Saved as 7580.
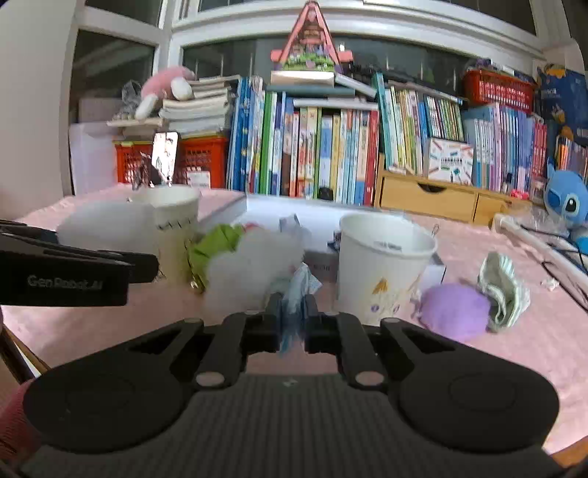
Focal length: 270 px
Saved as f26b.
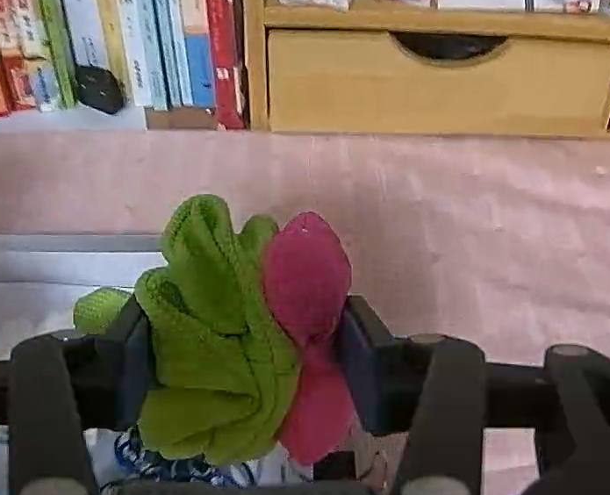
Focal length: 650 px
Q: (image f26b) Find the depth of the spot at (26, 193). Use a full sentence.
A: Relative to the camera, the spot at (26, 193) sits at a depth of 386 mm.
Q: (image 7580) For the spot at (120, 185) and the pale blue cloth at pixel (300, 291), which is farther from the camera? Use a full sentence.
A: Checking the spot at (120, 185) against the pale blue cloth at pixel (300, 291), the farther from the camera turns out to be the spot at (120, 185).
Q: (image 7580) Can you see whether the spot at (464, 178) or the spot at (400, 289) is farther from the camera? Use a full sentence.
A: Between the spot at (464, 178) and the spot at (400, 289), the object deeper in the scene is the spot at (464, 178).
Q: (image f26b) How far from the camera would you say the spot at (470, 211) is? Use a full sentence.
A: The spot at (470, 211) appears at a camera distance of 372 mm.
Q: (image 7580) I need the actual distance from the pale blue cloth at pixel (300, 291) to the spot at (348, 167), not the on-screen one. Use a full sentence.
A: The segment joining the pale blue cloth at pixel (300, 291) and the spot at (348, 167) has a length of 561 mm.
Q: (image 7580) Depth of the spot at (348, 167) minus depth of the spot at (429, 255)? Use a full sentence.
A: Relative to the camera, the spot at (348, 167) is deeper than the spot at (429, 255) by 474 mm.
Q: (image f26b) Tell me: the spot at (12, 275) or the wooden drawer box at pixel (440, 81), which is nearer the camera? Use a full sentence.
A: Between the spot at (12, 275) and the wooden drawer box at pixel (440, 81), the one closer to the camera is the spot at (12, 275).
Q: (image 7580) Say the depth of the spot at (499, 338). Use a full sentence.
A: The camera depth at the spot at (499, 338) is 191 mm.
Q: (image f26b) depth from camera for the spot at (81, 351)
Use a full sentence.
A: The distance from the camera to the spot at (81, 351) is 98 mm.
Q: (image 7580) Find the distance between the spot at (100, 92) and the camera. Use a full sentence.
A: The spot at (100, 92) appears at a camera distance of 578 mm.
